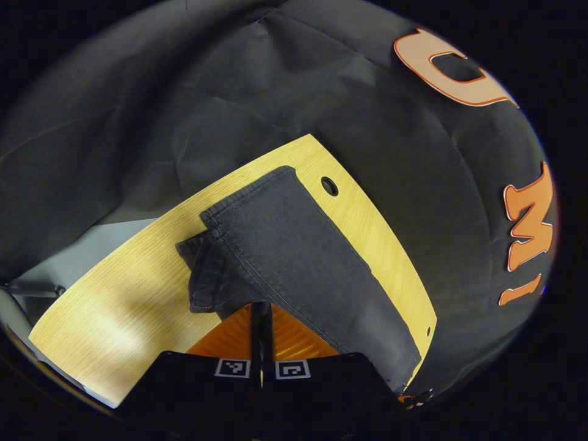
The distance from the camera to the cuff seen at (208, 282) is 196 mm.
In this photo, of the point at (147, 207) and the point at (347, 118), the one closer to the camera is the point at (347, 118).
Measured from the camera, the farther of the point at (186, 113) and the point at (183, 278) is the point at (186, 113).
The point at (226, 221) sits 251 mm from the camera.
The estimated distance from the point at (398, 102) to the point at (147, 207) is 1041 mm.
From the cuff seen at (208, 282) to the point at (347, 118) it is 564 mm.
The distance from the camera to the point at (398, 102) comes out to 365 mm.
